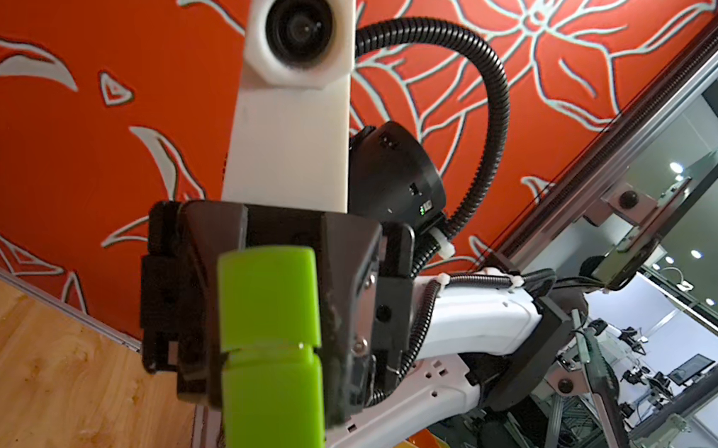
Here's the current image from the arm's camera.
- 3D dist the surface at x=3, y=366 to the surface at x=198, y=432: 246 millimeters
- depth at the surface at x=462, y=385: 460 millimeters
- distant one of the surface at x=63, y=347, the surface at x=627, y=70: the surface at x=627, y=70
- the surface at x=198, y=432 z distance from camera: 583 millimeters
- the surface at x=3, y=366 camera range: 445 millimeters
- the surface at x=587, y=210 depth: 763 millimeters
